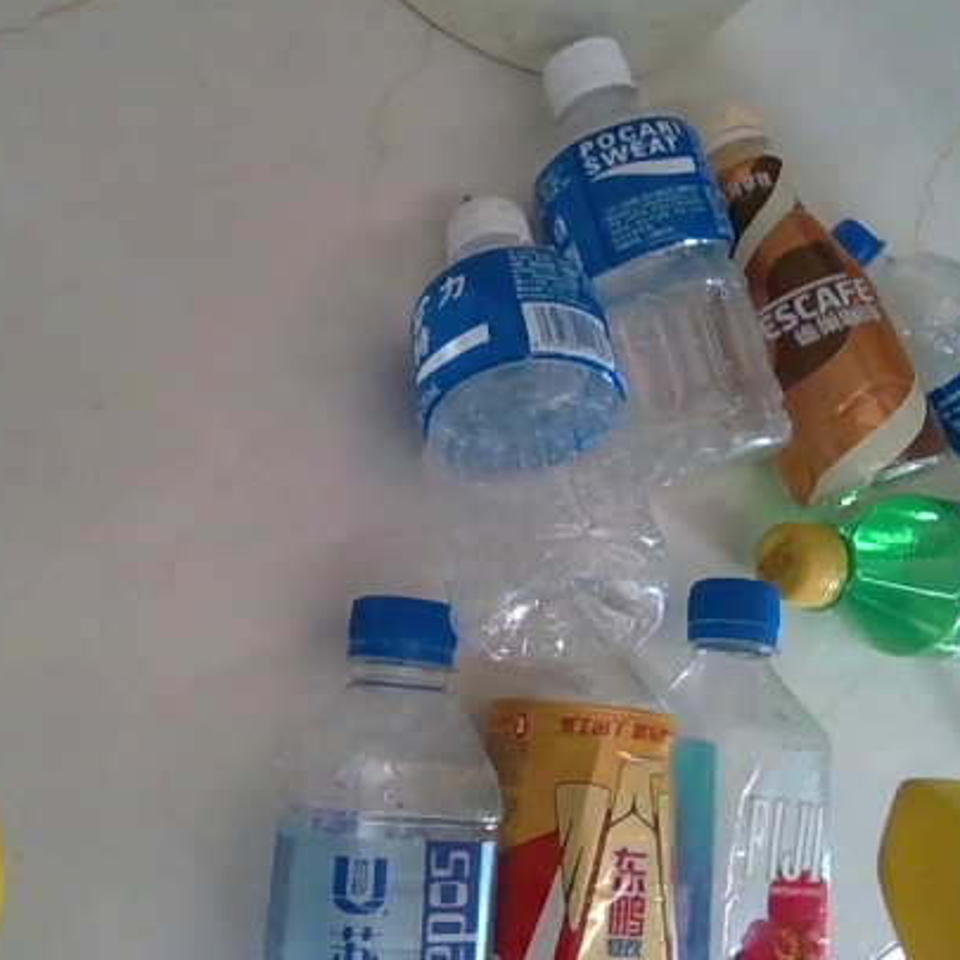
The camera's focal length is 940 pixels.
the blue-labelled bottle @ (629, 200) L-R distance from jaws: 6.5 centimeters right.
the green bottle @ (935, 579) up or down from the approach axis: Down.
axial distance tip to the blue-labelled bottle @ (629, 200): 25.1 centimeters.
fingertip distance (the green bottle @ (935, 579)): 29.3 centimeters.
